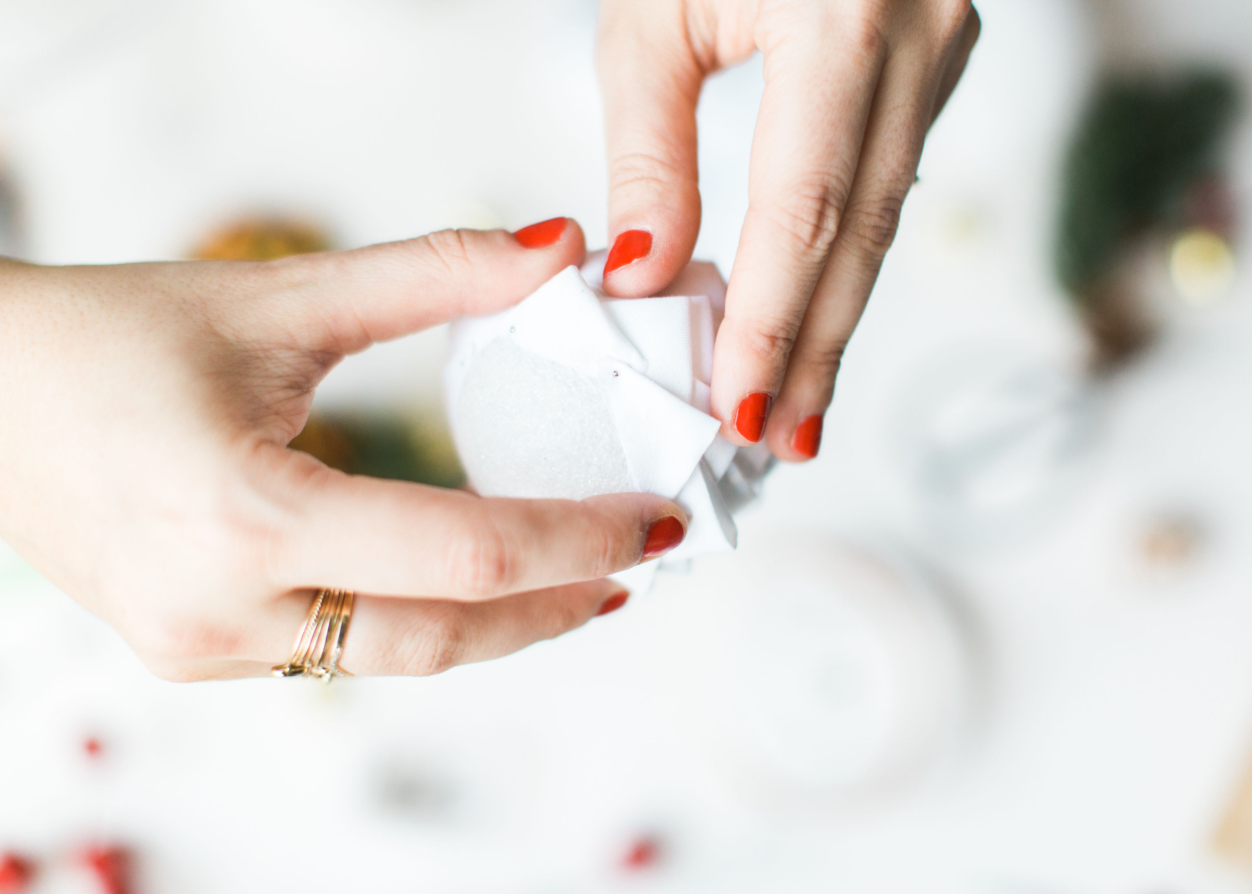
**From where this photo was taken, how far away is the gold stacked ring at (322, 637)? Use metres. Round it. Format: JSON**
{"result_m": 0.18}

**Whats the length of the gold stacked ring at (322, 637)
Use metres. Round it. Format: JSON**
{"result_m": 0.02}

